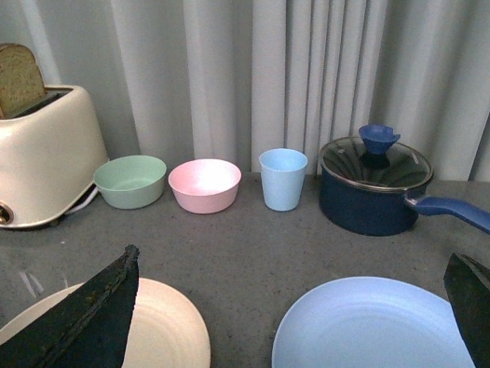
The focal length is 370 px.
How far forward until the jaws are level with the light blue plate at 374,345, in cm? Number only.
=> 16.9
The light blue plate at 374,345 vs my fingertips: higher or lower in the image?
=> lower
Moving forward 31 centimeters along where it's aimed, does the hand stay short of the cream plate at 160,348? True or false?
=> false
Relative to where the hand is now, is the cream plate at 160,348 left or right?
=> left
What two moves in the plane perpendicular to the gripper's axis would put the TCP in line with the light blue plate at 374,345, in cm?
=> 11.2 right and 26.7 down
